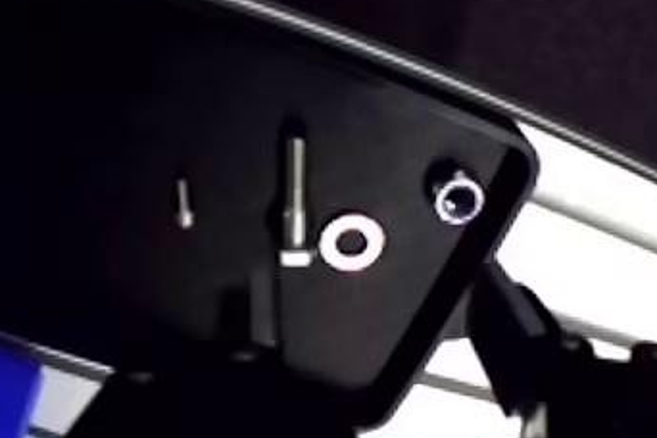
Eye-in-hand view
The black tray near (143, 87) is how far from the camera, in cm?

It's roughly 25.3 centimetres from the lens.

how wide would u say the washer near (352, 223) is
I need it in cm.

I'd put it at 2.5 centimetres.

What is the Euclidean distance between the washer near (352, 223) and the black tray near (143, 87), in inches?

roughly 3.6 inches

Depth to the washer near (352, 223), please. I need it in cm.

About 27.4 centimetres.

